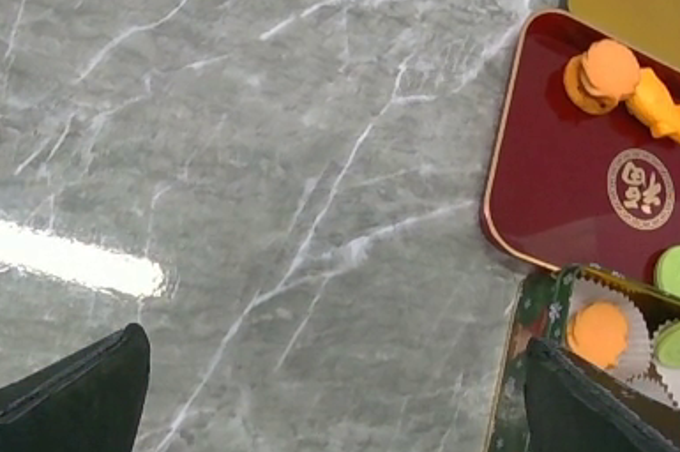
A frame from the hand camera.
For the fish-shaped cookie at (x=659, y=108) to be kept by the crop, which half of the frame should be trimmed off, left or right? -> Left
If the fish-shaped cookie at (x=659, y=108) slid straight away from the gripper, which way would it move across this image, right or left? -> Right
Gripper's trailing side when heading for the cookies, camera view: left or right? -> Left
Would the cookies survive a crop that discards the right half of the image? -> No
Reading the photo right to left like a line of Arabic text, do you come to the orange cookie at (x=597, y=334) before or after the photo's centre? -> Before
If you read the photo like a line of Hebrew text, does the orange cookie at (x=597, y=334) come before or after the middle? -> Before
